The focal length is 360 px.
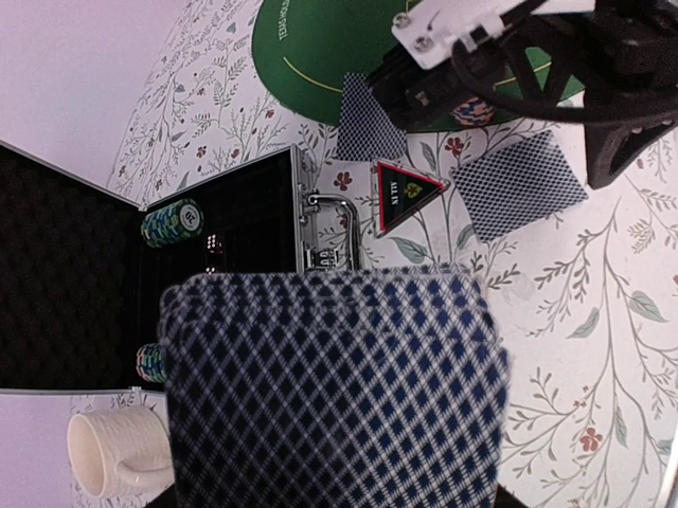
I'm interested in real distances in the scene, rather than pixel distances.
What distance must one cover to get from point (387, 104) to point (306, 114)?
0.227m

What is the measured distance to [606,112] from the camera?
10.0 cm

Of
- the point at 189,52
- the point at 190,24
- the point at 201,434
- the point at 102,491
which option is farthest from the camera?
the point at 190,24

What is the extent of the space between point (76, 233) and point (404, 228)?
0.989 feet

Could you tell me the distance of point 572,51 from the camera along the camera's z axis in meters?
0.104

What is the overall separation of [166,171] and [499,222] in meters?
0.387

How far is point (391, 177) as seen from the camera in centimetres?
27.4

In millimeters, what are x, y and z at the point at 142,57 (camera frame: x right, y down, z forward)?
(-344, -341, 518)

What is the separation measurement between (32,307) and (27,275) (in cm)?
2.7

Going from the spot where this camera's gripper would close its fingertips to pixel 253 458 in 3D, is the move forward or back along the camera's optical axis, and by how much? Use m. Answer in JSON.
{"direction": "back", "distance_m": 0.045}

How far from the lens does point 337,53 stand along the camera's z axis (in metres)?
0.337

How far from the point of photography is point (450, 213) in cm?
25.1

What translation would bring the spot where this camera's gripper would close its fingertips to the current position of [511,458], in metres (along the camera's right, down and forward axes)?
(0.115, 0.086, 0.097)

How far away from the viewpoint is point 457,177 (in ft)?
0.822

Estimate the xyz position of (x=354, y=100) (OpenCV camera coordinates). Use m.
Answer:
(0.016, -0.131, 0.299)

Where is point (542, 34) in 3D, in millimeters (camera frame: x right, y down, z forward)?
(86, -90, 115)

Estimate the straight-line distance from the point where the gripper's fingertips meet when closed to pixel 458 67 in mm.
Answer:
125

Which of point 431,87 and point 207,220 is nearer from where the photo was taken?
point 431,87

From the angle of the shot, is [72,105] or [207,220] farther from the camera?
[72,105]

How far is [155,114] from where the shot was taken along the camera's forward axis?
47.9cm

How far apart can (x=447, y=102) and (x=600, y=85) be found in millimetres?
60

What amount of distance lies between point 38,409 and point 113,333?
28.8cm

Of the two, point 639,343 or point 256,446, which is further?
point 639,343

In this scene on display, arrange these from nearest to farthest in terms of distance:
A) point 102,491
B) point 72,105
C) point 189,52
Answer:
point 102,491 < point 72,105 < point 189,52

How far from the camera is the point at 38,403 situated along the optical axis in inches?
15.11

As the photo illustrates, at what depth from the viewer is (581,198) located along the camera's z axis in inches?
8.24

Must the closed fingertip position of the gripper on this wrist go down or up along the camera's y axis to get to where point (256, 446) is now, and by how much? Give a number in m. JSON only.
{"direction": "up", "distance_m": 0.022}
